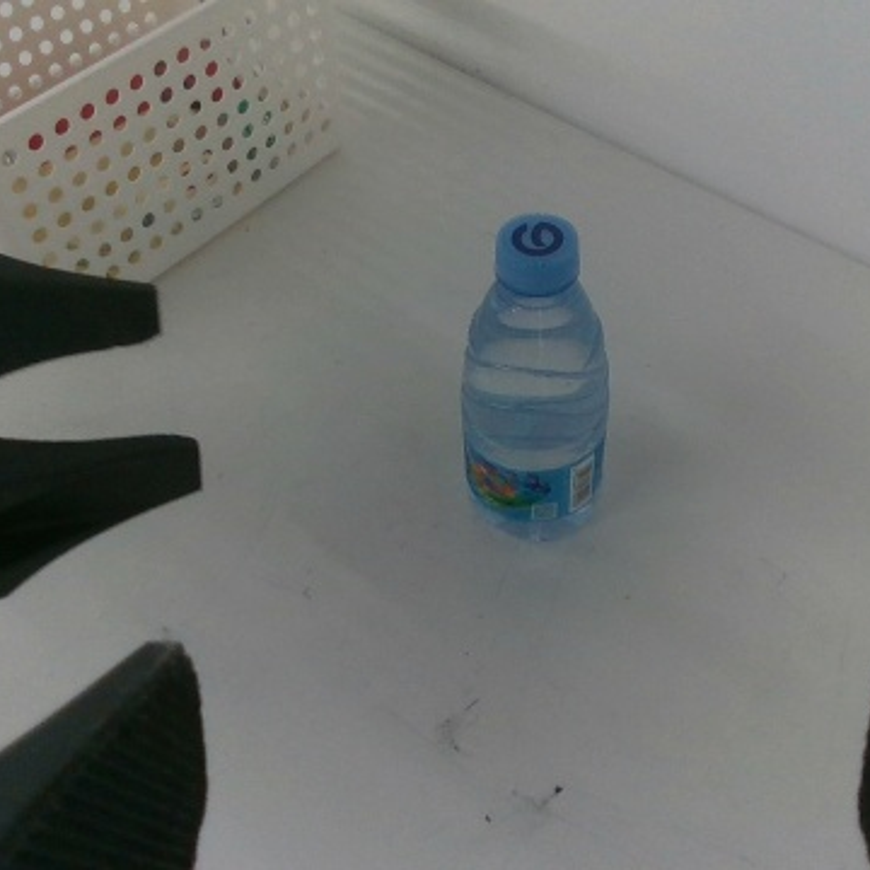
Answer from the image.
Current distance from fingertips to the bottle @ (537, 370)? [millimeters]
Something like 321 mm.

